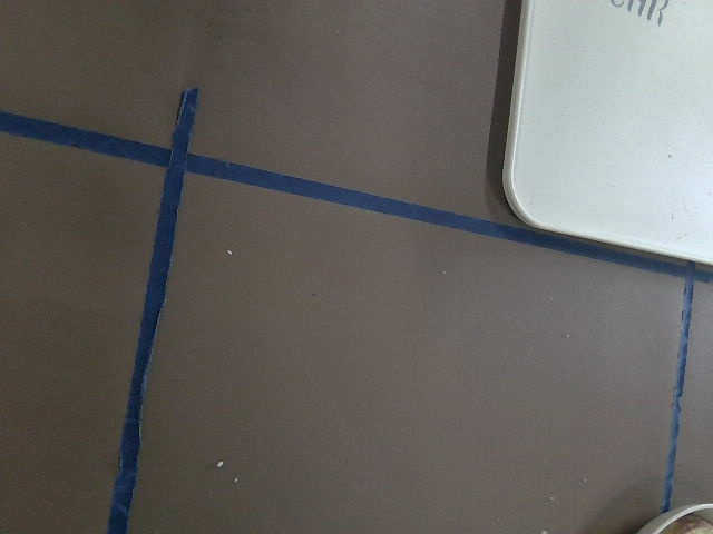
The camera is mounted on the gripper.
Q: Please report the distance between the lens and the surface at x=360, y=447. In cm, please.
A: 31.1 cm
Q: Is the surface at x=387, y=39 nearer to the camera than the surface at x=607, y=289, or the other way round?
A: the surface at x=387, y=39
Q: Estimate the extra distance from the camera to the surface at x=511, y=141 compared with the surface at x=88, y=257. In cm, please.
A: 8.8 cm
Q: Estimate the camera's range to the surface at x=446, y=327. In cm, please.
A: 33.3 cm
